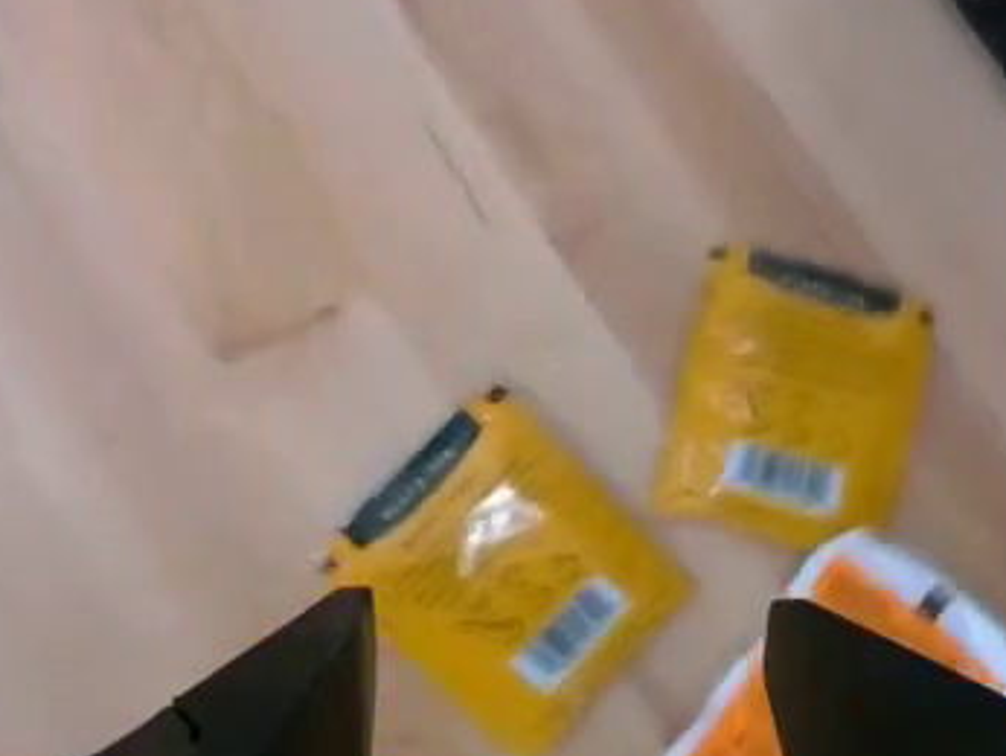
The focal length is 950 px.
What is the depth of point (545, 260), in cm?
24.9
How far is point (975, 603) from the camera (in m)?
0.248
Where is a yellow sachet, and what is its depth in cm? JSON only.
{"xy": [507, 580], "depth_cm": 23.5}
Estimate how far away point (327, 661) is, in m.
0.084
